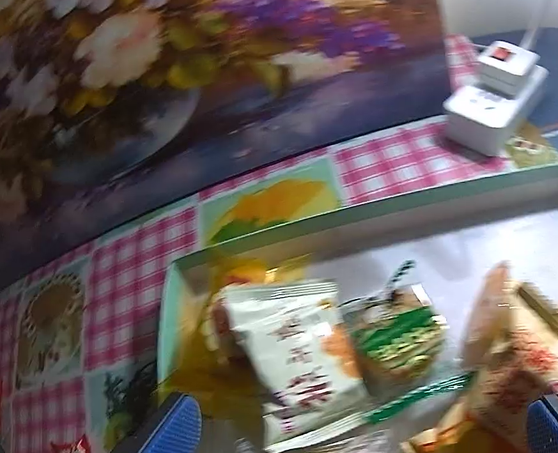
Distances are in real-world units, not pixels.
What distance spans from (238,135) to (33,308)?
281 mm

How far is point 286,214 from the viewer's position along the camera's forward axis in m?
0.297

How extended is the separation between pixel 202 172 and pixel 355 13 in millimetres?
180

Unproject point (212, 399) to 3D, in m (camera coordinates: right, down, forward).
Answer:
(-0.039, 0.091, 0.196)

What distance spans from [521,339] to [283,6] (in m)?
0.261

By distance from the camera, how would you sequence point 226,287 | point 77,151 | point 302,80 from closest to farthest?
1. point 226,287
2. point 302,80
3. point 77,151

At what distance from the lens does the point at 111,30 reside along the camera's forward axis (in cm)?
25.8

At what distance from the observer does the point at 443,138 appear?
0.947ft

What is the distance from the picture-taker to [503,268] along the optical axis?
17.6cm

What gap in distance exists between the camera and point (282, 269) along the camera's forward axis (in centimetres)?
25.9

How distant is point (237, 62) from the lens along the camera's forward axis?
28.1cm

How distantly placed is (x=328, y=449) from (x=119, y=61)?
11.88 inches

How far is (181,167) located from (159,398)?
0.194 meters

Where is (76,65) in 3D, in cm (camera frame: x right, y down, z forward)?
(-16.9, -13.3, 27.0)

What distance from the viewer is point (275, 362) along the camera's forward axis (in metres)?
0.183

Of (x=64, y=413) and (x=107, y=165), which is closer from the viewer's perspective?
(x=64, y=413)

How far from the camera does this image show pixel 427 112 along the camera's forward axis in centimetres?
30.5

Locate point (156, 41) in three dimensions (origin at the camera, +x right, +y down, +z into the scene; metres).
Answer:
(-0.098, -0.141, 0.267)

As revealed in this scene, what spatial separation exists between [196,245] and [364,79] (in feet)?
0.608

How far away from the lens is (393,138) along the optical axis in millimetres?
307

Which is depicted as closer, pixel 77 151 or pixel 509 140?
pixel 509 140

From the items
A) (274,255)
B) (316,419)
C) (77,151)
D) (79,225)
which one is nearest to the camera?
(316,419)

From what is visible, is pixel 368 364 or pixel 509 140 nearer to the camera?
pixel 368 364
